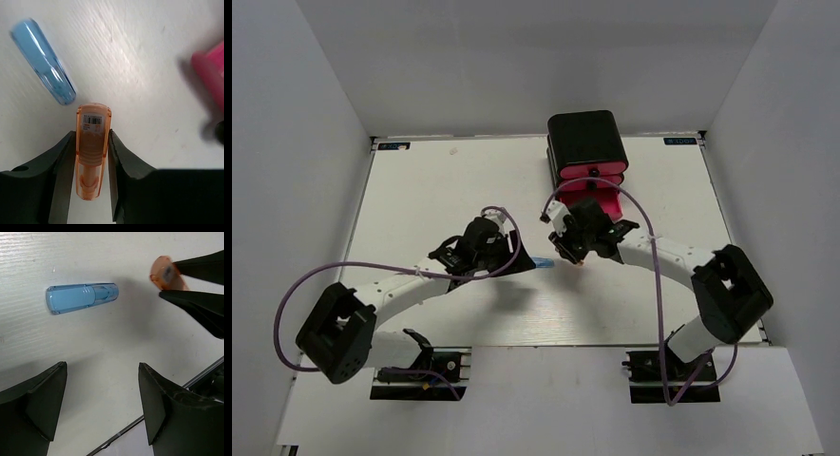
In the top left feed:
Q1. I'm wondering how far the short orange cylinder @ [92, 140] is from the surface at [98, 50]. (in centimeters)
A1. 9.8

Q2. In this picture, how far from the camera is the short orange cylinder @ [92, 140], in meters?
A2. 0.128

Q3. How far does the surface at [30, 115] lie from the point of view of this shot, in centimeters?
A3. 18.7

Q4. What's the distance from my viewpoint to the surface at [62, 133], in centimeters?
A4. 19.5

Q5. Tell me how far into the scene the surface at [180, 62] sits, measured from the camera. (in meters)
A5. 0.195

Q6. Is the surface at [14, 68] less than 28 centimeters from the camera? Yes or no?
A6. Yes

